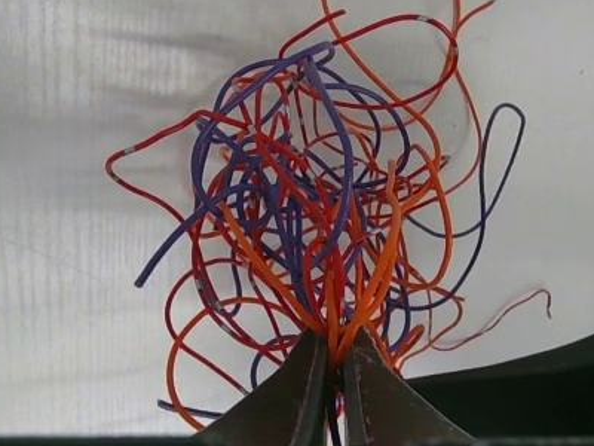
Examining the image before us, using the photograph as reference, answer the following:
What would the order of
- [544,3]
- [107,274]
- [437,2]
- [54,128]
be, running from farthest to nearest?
[544,3] → [437,2] → [107,274] → [54,128]

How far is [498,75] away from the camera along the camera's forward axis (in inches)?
11.66

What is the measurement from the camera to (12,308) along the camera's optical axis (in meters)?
0.217

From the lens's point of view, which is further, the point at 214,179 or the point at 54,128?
the point at 214,179

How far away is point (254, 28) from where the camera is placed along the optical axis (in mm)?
230

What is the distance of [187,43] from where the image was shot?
0.220 meters

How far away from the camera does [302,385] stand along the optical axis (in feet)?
0.311

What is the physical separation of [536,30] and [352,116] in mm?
120

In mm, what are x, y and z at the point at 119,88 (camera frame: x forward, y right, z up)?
(213, -64, 47)

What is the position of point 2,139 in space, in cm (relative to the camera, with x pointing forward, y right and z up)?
(20.0, -9.9, 2.7)

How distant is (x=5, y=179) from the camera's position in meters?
0.204

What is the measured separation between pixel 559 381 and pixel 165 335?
6.34 inches

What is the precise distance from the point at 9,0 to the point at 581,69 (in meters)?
0.286

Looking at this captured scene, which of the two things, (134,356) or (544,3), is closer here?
(134,356)

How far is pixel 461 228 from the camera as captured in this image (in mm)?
318

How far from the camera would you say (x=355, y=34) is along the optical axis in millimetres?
251

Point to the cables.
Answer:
(324,198)

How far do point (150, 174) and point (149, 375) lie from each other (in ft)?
0.293
